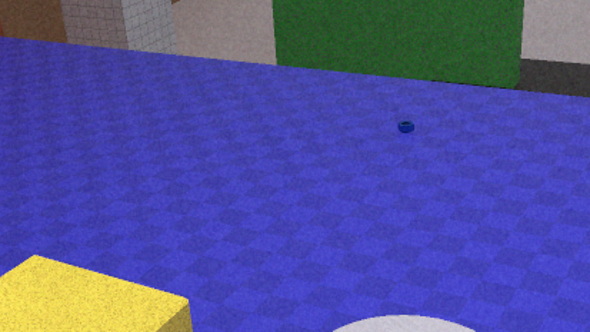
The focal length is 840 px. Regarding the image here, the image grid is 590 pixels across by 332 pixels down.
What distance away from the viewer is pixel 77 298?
0.350 metres

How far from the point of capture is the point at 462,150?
0.554 meters

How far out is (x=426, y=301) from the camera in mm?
400

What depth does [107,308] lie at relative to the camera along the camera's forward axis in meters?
0.341

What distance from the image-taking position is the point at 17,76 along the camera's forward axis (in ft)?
2.510

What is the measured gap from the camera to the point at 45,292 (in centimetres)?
35.5

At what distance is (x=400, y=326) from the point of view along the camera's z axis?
0.323 meters
